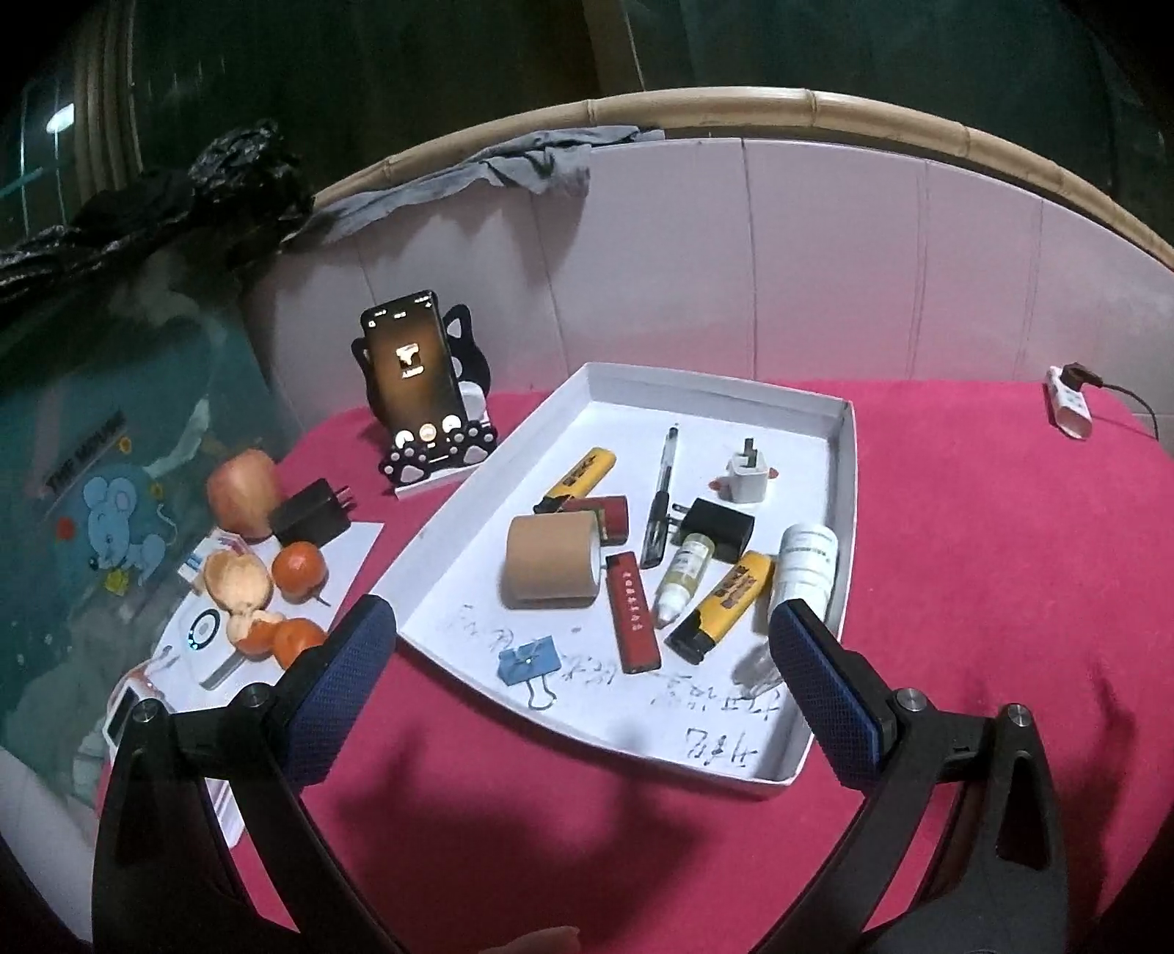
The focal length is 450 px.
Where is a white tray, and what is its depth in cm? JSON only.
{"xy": [731, 732], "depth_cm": 19.2}
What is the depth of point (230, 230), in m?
0.314
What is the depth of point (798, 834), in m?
0.142
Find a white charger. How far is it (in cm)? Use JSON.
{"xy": [749, 478], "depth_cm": 29.5}
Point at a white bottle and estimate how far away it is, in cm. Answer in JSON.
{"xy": [804, 562], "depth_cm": 22.2}
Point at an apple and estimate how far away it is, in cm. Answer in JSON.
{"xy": [243, 492], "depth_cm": 32.5}
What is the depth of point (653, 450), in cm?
37.3
